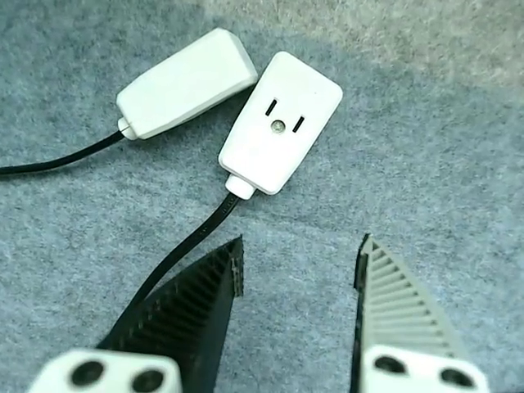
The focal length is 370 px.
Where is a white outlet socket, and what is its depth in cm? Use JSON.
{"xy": [281, 123], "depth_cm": 14.7}
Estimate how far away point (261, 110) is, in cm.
14.4
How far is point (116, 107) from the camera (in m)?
0.169
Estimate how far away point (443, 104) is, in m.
0.158
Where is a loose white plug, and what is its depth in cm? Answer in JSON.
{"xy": [187, 83], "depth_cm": 14.2}
